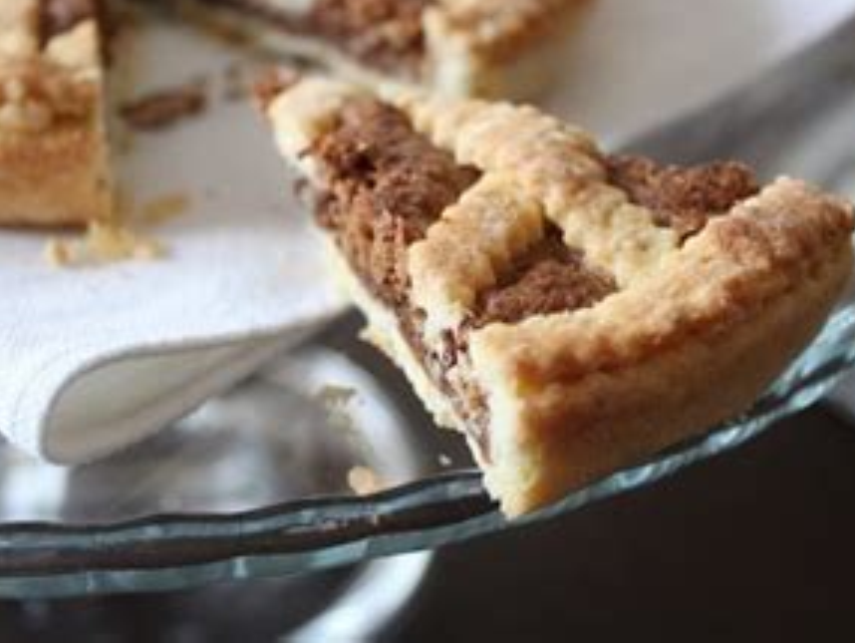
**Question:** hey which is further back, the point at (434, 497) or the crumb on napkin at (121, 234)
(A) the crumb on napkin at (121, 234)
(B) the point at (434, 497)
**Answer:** A

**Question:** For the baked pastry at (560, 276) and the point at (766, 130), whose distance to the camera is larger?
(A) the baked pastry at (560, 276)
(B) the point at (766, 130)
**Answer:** B

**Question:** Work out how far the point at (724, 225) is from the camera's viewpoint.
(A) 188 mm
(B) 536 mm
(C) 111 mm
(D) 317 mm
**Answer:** B

